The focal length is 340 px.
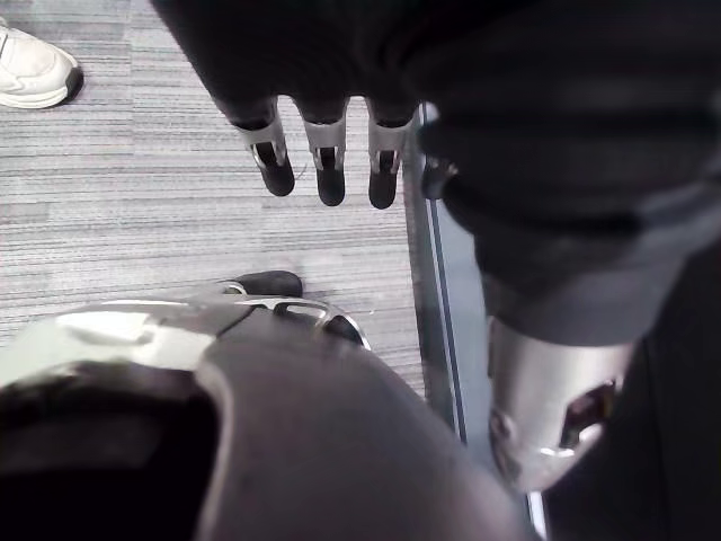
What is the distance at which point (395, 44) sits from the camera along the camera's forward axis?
6.3cm

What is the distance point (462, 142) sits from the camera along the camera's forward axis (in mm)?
63

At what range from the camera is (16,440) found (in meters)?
0.11

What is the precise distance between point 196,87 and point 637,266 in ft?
2.28

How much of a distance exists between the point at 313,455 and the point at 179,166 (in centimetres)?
59.3

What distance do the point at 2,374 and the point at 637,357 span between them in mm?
715

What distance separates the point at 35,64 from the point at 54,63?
0.02m

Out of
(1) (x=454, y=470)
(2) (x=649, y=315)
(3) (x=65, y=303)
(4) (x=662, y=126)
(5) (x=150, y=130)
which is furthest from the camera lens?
(5) (x=150, y=130)

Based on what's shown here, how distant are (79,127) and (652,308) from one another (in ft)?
2.39

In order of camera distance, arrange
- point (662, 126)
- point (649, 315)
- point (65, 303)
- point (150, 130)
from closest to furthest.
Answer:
point (662, 126), point (649, 315), point (65, 303), point (150, 130)

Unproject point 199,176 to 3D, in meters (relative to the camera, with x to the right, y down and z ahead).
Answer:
(-0.278, -0.171, 0.558)

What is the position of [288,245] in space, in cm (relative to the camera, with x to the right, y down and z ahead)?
(-13.7, -6.1, 57.7)

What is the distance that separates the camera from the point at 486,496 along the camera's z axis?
0.11 metres

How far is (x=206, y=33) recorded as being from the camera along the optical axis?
71 mm

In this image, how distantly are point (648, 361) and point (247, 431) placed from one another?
645mm

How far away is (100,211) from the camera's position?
52.5cm

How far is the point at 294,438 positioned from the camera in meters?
0.10

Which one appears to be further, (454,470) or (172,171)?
(172,171)

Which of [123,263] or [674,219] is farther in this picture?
[123,263]

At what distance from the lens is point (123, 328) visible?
0.15 meters

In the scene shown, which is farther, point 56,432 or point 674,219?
point 56,432

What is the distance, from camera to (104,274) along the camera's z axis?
520 millimetres

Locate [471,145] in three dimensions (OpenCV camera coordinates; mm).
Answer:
(18, -25, 62)
